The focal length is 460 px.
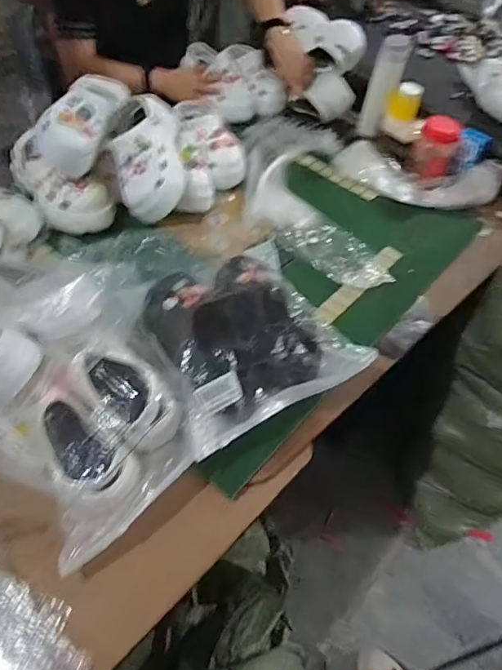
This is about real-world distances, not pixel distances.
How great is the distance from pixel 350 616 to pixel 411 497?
0.371 metres

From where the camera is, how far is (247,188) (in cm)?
105.3

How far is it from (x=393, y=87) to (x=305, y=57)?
234mm

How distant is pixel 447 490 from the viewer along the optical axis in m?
1.225

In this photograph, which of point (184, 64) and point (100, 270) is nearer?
point (100, 270)

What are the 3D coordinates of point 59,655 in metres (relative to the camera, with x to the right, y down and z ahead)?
(-0.201, 0.335, 0.474)

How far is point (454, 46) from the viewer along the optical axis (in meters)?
1.444

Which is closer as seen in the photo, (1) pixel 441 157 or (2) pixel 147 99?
(2) pixel 147 99

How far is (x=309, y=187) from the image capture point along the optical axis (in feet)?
3.627

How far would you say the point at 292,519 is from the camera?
4.124 ft

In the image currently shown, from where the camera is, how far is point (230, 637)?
38.25 inches

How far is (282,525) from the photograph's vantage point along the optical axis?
4.067ft

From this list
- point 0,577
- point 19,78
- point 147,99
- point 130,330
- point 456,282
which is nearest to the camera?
point 0,577

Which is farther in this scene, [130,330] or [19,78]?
[19,78]

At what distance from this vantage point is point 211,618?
1015 millimetres

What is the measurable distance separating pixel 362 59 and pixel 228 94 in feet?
1.168

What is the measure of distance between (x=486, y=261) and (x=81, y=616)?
1010mm

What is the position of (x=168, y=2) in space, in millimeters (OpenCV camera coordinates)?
(-213, -857, 1216)

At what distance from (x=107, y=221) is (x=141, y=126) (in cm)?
19.3

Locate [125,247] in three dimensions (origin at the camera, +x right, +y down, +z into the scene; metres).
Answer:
(-0.235, -0.163, 0.869)

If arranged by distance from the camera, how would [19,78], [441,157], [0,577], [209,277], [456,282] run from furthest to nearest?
[19,78] > [441,157] > [456,282] > [209,277] > [0,577]

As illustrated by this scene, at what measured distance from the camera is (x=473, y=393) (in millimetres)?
1098

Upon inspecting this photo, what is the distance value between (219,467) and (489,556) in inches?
42.52
